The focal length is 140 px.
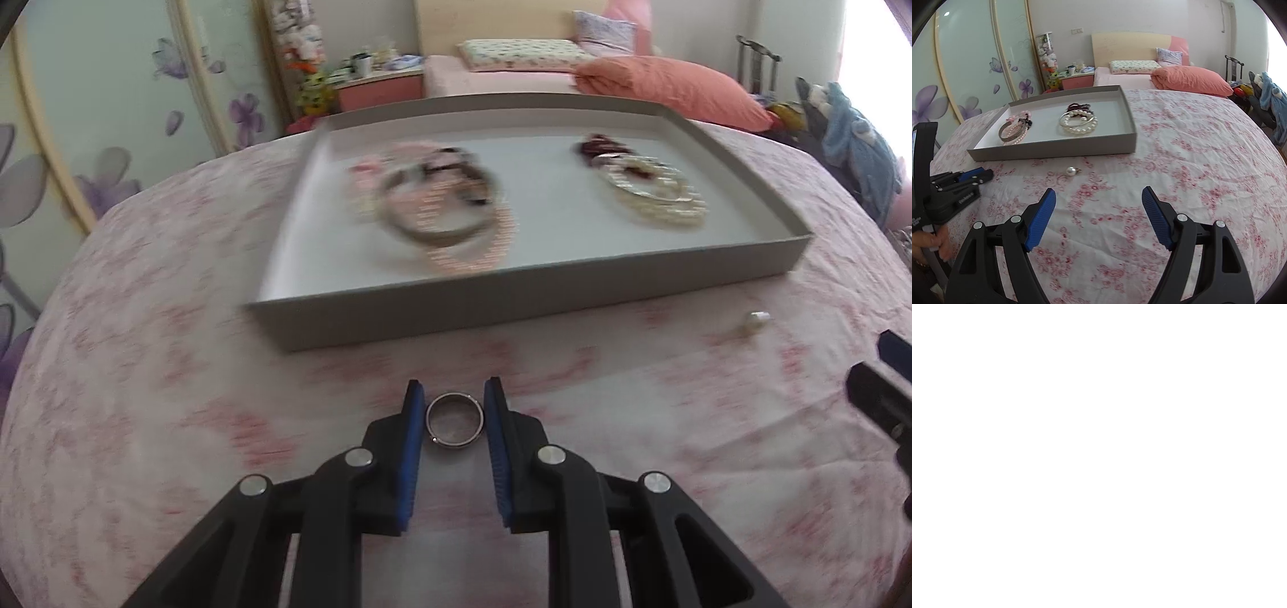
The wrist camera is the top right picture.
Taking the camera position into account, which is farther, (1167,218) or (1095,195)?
(1095,195)

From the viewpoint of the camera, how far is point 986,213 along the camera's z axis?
14.5 cm

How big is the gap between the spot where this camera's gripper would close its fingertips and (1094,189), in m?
0.04

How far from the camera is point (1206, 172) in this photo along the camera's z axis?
0.532ft

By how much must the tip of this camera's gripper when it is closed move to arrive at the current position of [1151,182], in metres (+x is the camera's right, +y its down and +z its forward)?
(0.063, 0.001, 0.036)

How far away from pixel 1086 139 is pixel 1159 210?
0.422 ft

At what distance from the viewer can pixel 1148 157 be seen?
0.642 ft

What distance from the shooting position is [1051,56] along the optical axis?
167.1 centimetres

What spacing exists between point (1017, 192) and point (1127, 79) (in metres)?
1.50

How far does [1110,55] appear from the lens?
5.760 feet

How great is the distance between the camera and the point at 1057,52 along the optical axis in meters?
1.77

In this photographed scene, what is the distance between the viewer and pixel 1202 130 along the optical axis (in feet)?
0.75

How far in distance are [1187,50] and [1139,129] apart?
2.40 m

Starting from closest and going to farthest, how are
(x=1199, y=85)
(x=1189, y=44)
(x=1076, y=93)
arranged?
1. (x=1076, y=93)
2. (x=1199, y=85)
3. (x=1189, y=44)

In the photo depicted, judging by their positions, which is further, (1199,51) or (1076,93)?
(1199,51)

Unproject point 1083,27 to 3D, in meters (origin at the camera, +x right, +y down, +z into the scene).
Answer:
(-0.233, -1.801, 1.516)

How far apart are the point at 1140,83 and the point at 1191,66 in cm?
55.3

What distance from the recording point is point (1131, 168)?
18.5 cm

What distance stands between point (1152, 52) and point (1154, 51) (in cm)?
4.5

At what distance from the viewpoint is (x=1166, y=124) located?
9.86 inches

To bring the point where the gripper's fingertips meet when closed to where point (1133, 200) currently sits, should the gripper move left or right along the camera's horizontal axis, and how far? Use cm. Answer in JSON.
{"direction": "right", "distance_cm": 3.7}

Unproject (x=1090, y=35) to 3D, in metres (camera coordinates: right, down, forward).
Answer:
(-0.132, -1.694, 1.610)

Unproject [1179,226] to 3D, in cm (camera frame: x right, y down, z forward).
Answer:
(4.5, 4.1, 6.4)

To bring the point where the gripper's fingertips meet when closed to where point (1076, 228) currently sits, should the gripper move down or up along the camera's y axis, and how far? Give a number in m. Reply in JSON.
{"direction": "down", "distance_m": 0.044}

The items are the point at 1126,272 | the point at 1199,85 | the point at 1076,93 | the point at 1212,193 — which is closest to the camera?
the point at 1126,272

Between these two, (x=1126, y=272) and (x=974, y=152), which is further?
(x=974, y=152)

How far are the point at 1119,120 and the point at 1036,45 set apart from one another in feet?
7.47
